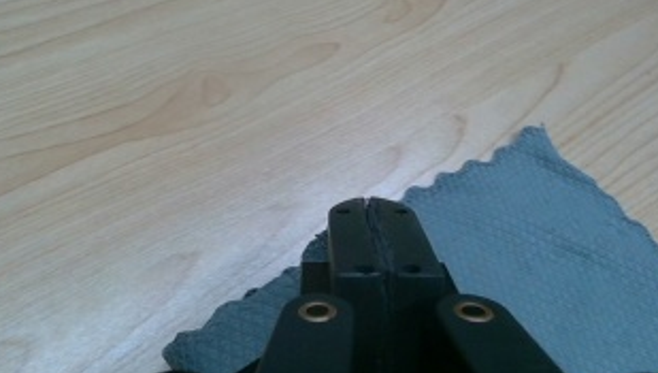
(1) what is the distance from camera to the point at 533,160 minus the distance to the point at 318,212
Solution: 1.0 in
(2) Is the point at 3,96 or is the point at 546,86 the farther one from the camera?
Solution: the point at 546,86
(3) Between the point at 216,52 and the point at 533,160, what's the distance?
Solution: 5.3 in
